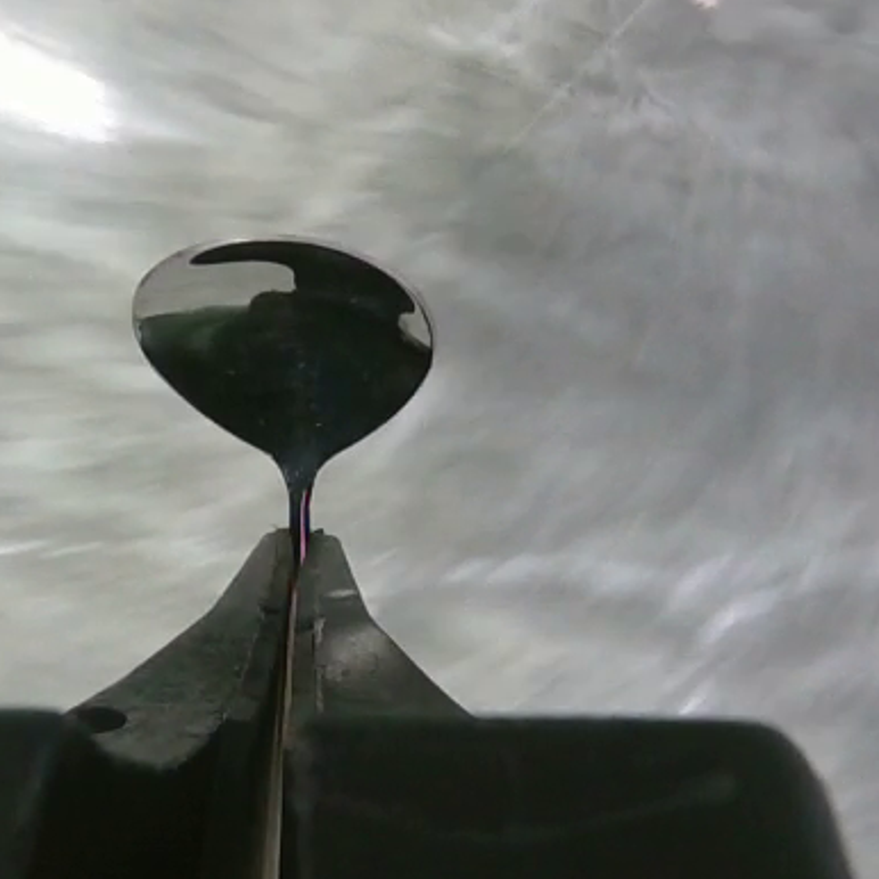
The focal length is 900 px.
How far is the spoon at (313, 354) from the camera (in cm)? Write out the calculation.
Physical span ≈ 3.2 cm
Opposite edges: (218, 423), (407, 287)
Apparent span = √((407 − 218)² + (423 − 287)²) = 233 px
Distance from the camera = focal length × physical span ÷ apparent span = 900 × 3.2 ÷ 233 = 12.4 cm
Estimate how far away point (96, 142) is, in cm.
16.5
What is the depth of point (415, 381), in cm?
12.4
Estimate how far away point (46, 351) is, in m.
0.192
